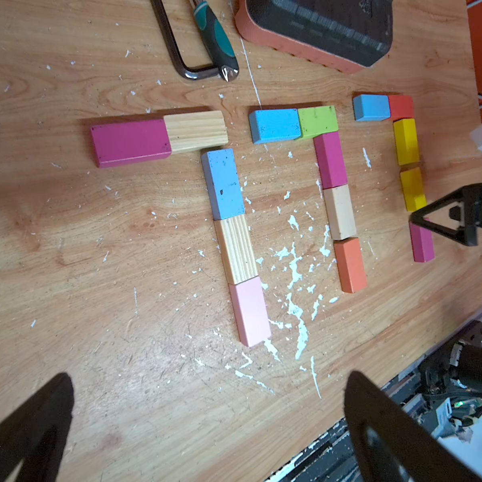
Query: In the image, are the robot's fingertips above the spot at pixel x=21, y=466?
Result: Yes.
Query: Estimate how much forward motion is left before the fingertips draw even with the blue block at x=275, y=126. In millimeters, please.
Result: 239
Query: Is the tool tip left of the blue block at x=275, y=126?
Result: Yes.
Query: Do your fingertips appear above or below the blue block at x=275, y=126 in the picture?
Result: Below.
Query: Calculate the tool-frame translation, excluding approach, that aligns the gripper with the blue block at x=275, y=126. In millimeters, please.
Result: 71 to the right, 54 up
